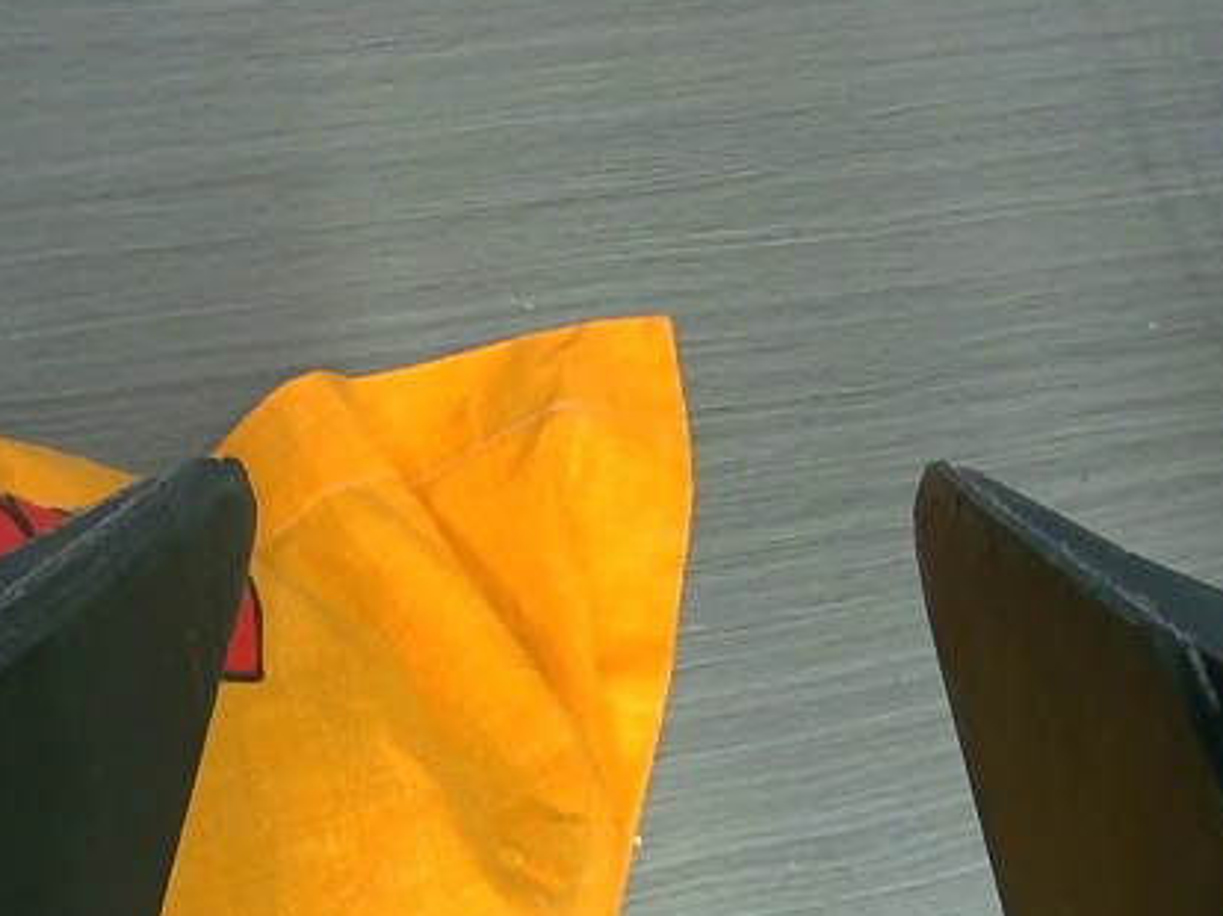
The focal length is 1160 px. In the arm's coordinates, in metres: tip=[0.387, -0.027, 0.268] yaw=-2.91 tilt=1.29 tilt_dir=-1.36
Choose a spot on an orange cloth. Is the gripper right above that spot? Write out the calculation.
Orange cloth: at (406, 855)
Spot straight below the gripper: (546, 694)
Error right in the image ≈ -0.033 m
Error up in the image ≈ -0.043 m
Image right, in the arm's axes = (cos(yaw), sin(yaw)) = (cos(-2.91), sin(-2.91)) = (-0.973, -0.230)
Image up, in the arm's axes = (-sin(yaw), cos(yaw)) = (0.230, -0.973)
Move = error right × image right + error up × image up = -0.033 × (-0.973, -0.230) + (-0.043) × (0.230, -0.973) = (0.022, 0.049) m
Goal = tip + move = (0.387, -0.027) + (0.022, 0.049) = (0.409, 0.022) m
Length of the move = √(0.022² + 0.049²) = 0.054 m
Lined up (within 0.02 m)? 0.054 ≥ 0.02, so no
